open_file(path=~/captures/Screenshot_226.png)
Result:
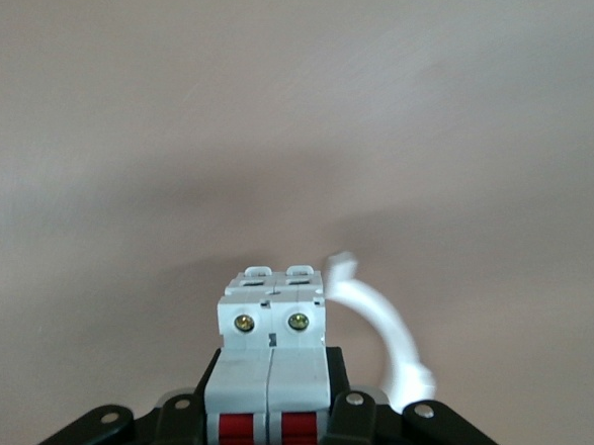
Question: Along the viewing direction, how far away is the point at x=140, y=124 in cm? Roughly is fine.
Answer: 22 cm

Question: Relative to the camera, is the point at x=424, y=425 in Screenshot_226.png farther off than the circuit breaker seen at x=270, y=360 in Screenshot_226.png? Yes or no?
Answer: No

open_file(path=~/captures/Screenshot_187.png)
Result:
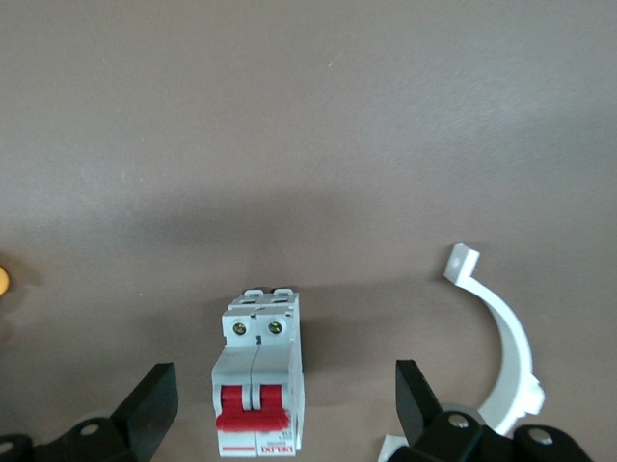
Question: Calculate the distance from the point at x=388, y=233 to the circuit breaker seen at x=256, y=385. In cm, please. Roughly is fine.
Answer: 11 cm

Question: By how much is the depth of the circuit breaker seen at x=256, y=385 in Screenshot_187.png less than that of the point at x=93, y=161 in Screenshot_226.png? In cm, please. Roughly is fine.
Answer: 6 cm

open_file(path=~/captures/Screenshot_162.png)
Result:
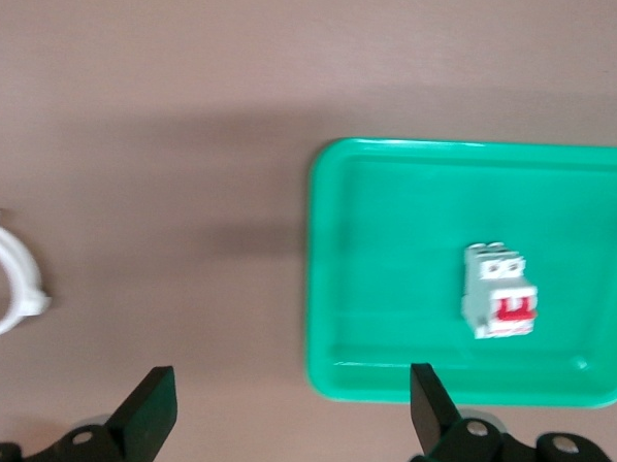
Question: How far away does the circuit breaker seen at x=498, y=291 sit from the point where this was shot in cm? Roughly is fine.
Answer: 33 cm

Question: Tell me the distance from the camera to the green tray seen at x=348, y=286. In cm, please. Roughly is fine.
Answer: 40 cm

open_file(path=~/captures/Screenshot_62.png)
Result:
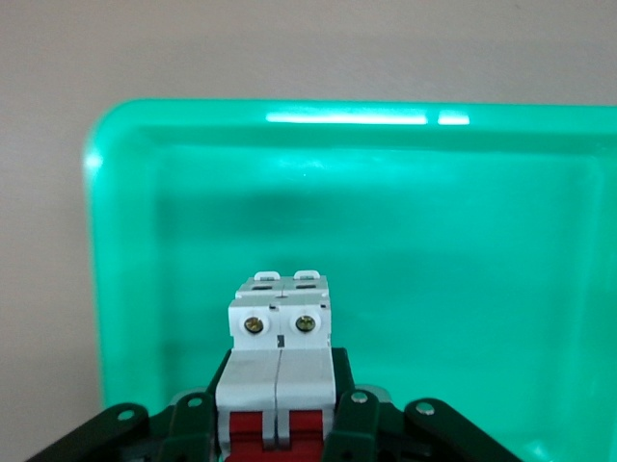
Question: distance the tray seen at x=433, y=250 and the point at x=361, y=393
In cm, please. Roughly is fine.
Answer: 15 cm

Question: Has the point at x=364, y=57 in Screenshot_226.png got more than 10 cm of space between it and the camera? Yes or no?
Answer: Yes

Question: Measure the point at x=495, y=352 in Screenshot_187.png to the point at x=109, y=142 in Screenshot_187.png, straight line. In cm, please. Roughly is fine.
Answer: 26 cm

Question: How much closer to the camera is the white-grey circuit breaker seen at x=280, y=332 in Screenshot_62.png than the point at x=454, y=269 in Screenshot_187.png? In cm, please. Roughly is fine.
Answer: 8 cm

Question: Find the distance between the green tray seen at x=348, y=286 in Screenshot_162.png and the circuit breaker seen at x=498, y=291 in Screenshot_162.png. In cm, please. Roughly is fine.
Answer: 14 cm

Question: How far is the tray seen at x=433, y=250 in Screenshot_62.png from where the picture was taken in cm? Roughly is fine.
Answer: 24 cm

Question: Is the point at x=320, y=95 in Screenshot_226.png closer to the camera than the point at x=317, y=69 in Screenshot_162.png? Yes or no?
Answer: Yes

